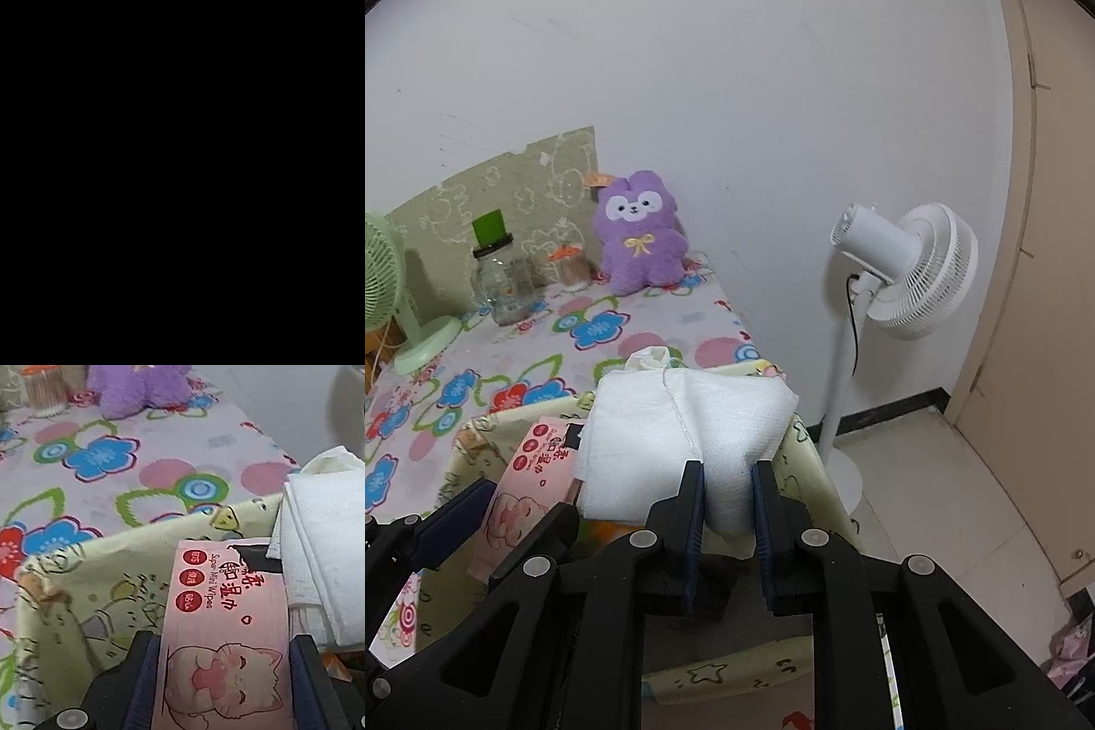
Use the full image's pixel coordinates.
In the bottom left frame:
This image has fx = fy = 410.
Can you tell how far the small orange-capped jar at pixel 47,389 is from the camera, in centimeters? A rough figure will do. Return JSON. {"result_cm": 50}
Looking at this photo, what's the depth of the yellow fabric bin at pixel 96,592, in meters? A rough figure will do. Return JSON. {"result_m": 0.18}
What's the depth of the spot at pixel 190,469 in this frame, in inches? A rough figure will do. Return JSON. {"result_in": 15}
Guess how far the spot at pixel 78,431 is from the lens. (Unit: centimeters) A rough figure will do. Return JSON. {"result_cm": 48}
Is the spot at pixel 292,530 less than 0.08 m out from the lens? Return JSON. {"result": false}
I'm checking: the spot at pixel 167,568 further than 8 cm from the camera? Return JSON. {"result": true}
